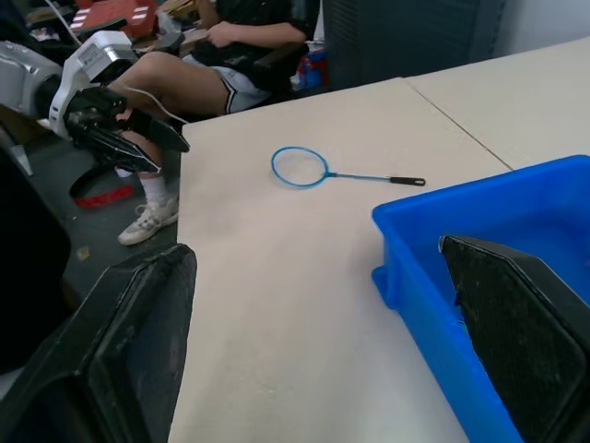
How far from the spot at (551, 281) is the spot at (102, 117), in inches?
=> 15.6
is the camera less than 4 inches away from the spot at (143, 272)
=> Yes.
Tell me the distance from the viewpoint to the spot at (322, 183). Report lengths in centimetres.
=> 46.2
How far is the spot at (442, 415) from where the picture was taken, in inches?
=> 9.6
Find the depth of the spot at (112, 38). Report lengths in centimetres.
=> 35.7
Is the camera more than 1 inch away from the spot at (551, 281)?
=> Yes.
